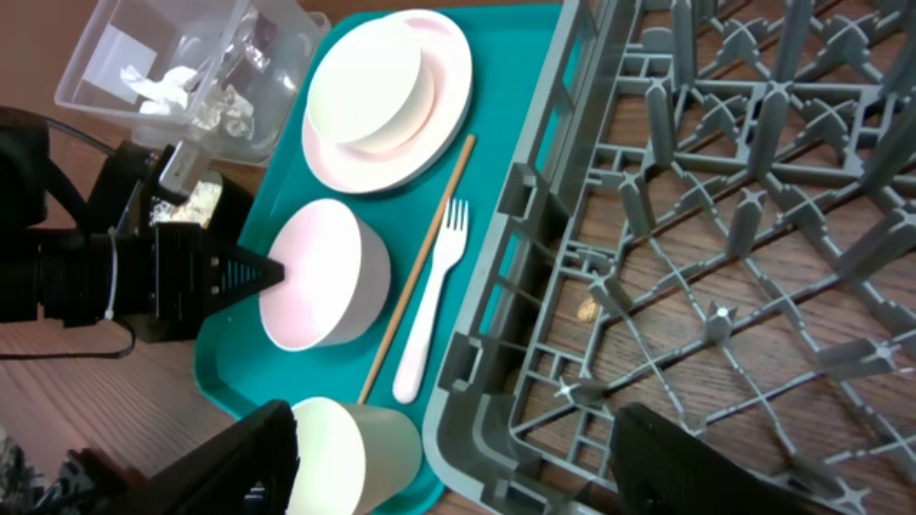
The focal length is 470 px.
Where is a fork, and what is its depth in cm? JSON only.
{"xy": [452, 229], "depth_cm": 36.5}
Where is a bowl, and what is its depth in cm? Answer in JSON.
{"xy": [322, 306], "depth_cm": 37.4}
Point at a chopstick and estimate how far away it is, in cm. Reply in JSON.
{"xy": [473, 138], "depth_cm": 38.0}
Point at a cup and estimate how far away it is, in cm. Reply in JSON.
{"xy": [361, 448], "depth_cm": 26.3}
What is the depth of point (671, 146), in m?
0.273
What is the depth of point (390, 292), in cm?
38.2
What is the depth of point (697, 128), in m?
0.281
